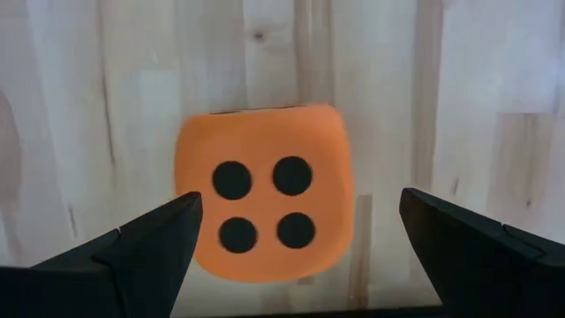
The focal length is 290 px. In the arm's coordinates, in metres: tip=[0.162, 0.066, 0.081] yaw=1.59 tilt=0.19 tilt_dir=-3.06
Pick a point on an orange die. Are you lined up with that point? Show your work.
Orange die: at (263, 191)
Spot straight below the gripper: (306, 195)
Error right in the image ≈ -0.018 m
Error up in the image ≈ 0.002 m
Image right, in the arm's axes = (cos(yaw), sin(yaw)) = (cos(1.59), sin(1.59)) = (-0.019, 1.000)
Image up, in the arm's axes = (-sin(yaw), cos(yaw)) = (-1.000, -0.019)
Move = error right · image right + error up · image up = -0.018 · (-0.019, 1.000) + 0.002 · (-1.000, -0.019) = (-0.002, -0.018) m
New position = tip + move = (0.162, 0.066) + (-0.002, -0.018) = (0.160, 0.048) m
Distance to move = √((-0.002)² + (-0.018)²) = 0.018 m
Lined up (within 0.02 m)? 0.018 < 0.02, so yes
